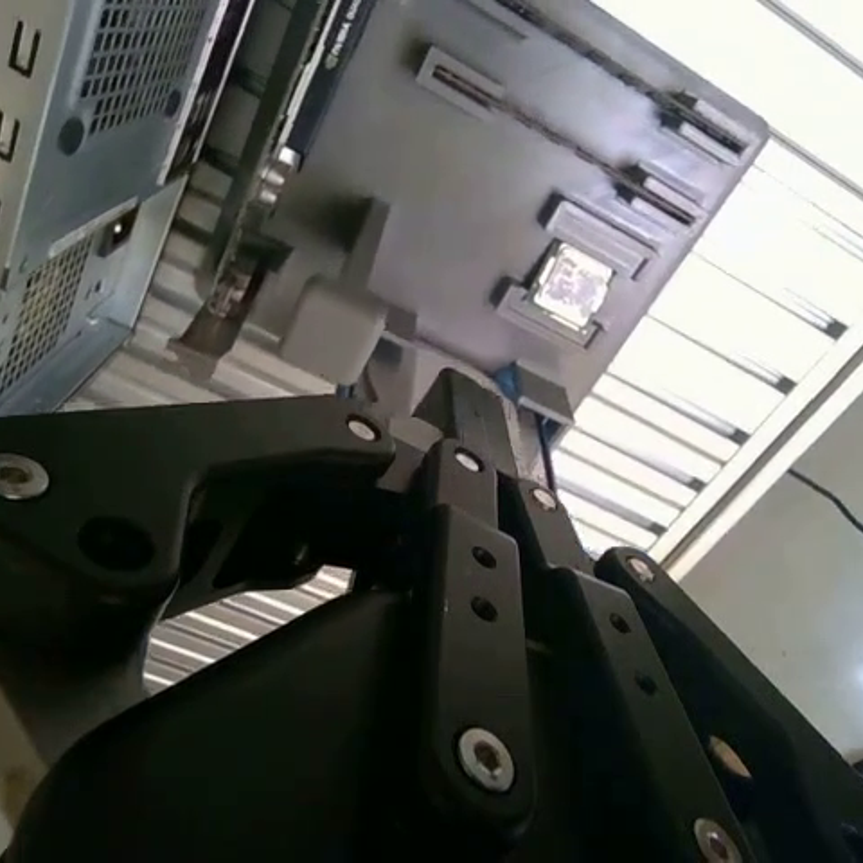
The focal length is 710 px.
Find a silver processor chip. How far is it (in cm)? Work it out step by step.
Pixel: (572, 283)
Edges: (555, 319), (587, 255)
Size in pixels = sqrt((587 - 555)**2 + (319 - 255)**2) = 72 px
Physical size ~ 3.5 cm
Depth = focal length * physical size / size in pixels = 710 * 3.5 / 72 = 34.5 cm
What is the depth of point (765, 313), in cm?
38.0
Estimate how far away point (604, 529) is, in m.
0.46
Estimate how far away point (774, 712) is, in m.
0.09
